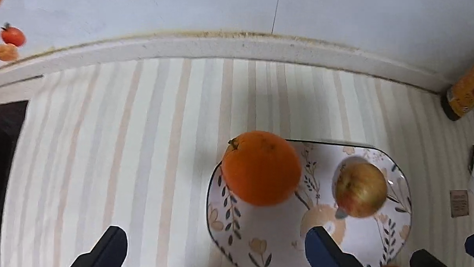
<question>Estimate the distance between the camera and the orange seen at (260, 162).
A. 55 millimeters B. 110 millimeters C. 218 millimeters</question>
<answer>C</answer>
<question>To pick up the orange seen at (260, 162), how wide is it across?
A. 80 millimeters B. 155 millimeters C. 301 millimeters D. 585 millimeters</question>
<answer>A</answer>
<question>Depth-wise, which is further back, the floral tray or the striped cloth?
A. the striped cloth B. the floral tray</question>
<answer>A</answer>
